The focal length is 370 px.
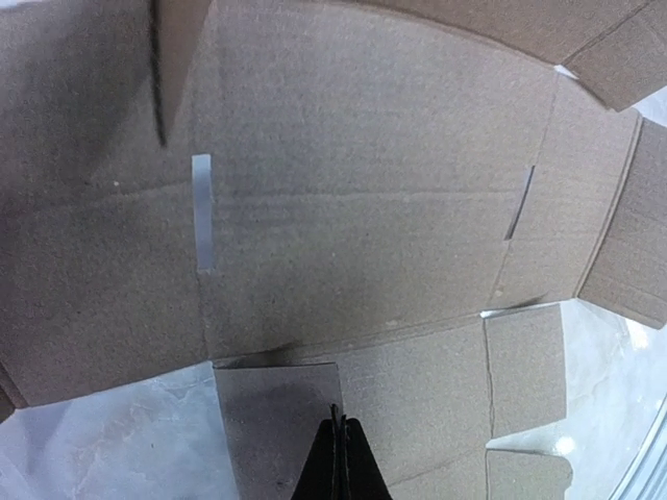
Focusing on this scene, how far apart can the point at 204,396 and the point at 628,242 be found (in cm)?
19.0

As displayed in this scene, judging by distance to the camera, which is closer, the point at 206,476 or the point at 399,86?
the point at 399,86

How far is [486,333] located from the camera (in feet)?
0.46

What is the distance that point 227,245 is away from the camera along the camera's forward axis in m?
0.09

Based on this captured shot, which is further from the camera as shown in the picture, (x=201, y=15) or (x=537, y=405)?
(x=537, y=405)

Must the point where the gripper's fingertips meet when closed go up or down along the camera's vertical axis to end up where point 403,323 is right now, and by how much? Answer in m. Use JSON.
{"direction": "up", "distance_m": 0.025}

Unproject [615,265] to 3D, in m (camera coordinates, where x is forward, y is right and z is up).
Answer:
(0.140, 0.133, -0.007)

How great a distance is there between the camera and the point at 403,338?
0.419ft

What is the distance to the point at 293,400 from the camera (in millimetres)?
106

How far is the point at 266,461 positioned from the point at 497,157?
0.12 metres

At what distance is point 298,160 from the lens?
87 mm

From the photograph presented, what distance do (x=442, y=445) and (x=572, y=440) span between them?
8.7cm

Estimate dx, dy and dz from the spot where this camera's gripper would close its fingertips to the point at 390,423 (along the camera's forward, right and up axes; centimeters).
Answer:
(3.3, 2.0, -1.4)

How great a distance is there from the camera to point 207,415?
4.48 inches

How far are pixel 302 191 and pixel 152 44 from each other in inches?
1.98

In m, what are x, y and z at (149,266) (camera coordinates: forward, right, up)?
(0.084, -0.046, -0.004)

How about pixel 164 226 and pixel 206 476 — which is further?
pixel 206 476

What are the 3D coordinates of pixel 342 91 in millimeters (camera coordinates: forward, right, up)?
(81, 2, 37)

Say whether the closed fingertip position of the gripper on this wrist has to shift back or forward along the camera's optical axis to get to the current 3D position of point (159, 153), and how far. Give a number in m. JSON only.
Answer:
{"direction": "back", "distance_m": 0.021}

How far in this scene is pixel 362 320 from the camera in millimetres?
119

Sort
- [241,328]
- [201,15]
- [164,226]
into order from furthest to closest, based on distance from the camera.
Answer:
[241,328]
[164,226]
[201,15]

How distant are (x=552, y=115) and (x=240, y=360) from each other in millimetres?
132

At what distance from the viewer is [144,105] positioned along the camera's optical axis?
0.07m

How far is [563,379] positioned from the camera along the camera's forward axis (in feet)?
0.49

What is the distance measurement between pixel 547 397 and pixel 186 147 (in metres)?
0.18

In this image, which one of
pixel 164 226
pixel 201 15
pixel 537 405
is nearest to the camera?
pixel 201 15

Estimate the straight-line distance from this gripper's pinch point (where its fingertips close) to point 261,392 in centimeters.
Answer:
2.8
